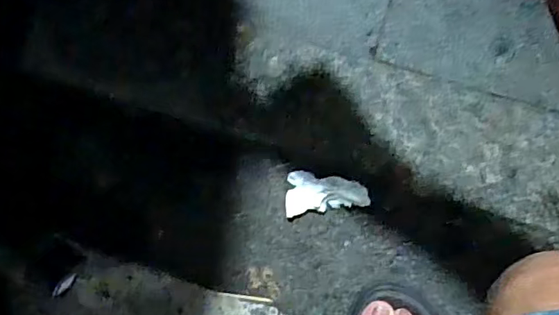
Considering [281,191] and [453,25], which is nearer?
[453,25]

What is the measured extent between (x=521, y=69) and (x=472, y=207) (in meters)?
0.139

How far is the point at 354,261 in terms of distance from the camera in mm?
530

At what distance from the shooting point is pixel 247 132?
536mm

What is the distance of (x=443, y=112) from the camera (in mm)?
499

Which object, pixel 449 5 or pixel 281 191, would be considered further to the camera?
pixel 281 191

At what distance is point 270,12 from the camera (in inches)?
20.14

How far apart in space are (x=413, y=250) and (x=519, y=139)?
5.78 inches

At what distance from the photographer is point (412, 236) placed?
1.693 ft

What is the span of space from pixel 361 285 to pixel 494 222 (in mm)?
145

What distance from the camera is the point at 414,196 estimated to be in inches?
20.22

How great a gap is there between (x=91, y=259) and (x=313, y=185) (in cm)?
25.4

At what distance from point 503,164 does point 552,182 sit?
0.156 feet

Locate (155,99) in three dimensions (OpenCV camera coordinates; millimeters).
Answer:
(-132, -61, 546)

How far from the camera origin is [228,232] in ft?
1.788

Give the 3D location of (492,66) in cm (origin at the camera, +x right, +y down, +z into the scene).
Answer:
(20.0, -8.5, 48.5)

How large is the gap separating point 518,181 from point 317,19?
9.83 inches

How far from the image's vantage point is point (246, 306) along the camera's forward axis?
1.778 feet

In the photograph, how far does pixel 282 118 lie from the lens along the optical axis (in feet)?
1.735

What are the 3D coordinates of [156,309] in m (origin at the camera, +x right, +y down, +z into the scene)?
(-0.133, 0.164, 0.559)
